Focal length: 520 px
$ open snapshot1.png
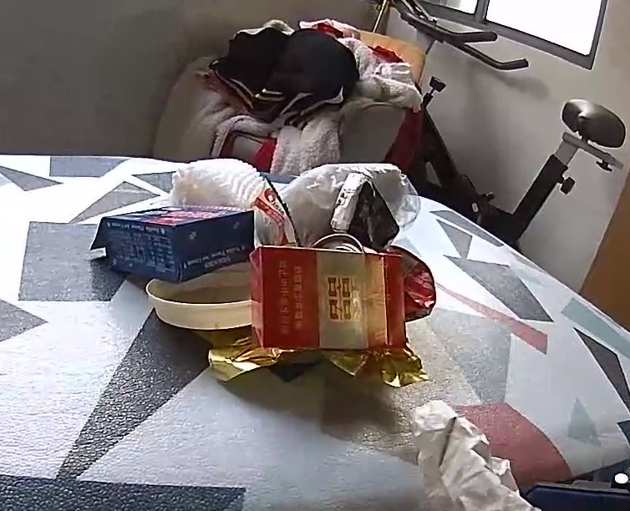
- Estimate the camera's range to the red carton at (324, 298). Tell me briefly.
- It's roughly 29 centimetres from the lens.
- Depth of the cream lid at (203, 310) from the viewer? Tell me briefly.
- 29 centimetres.
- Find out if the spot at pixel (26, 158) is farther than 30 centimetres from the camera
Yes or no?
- yes
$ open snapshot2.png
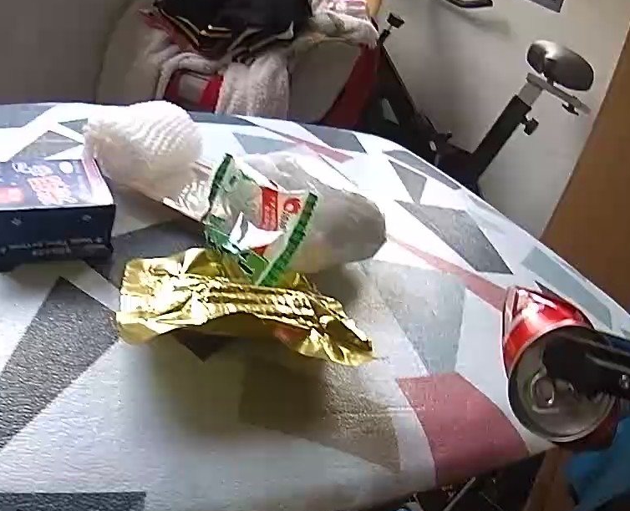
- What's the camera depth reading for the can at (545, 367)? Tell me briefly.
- Approximately 21 centimetres.
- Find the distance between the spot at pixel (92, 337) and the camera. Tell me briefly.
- I'd estimate 25 centimetres.
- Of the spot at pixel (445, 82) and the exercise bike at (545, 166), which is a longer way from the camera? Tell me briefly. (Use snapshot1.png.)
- The spot at pixel (445, 82) is deeper.
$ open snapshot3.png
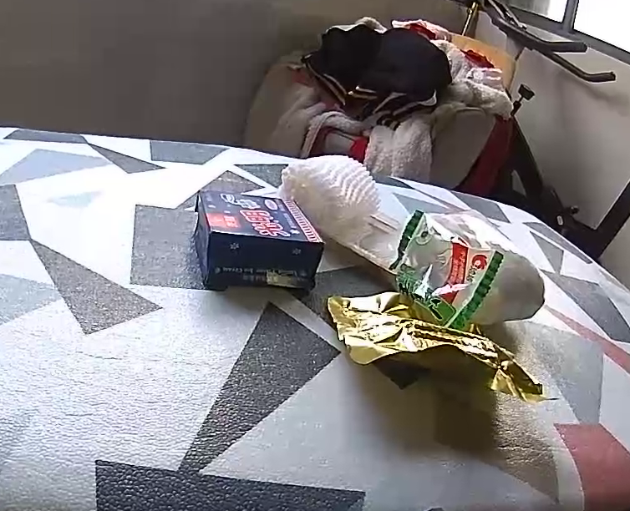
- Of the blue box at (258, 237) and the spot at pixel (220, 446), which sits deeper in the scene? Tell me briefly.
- The blue box at (258, 237) is the more distant one.
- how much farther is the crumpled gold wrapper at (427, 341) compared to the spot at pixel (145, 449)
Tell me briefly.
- 8 centimetres farther.
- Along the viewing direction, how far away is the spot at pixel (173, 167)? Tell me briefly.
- Close to 57 centimetres.
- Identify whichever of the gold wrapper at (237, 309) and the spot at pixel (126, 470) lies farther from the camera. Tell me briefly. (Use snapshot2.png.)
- It's the gold wrapper at (237, 309).
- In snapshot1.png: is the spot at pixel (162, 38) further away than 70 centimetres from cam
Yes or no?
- yes
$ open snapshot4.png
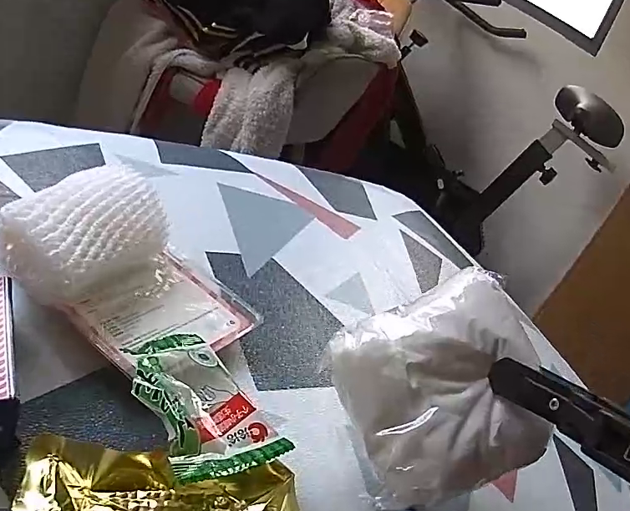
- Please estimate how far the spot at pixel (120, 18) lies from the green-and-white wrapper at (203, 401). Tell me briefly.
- I'd say 114 centimetres.
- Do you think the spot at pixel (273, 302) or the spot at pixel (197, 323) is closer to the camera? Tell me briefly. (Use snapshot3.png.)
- The spot at pixel (197, 323) is closest.
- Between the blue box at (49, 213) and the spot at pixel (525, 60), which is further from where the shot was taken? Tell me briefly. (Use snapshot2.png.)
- Farther: the spot at pixel (525, 60)
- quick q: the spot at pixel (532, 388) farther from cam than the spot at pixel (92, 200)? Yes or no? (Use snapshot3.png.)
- no
